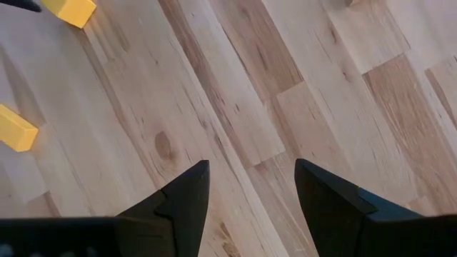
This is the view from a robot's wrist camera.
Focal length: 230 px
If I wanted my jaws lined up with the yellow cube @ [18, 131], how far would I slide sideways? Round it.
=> Approximately 25 centimetres to the left.
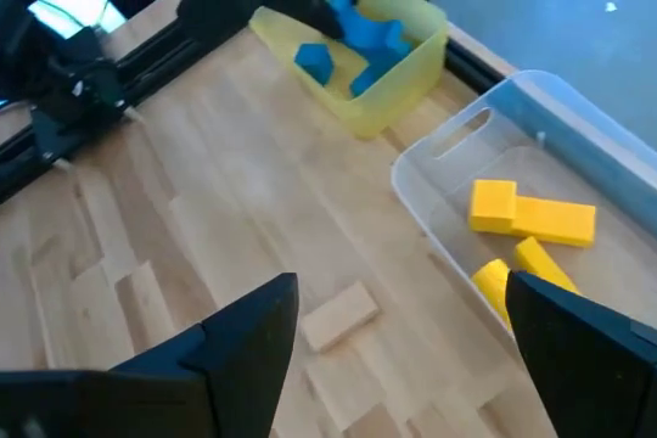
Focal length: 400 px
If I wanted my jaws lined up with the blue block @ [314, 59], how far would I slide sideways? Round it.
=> Approximately 7 centimetres to the left.
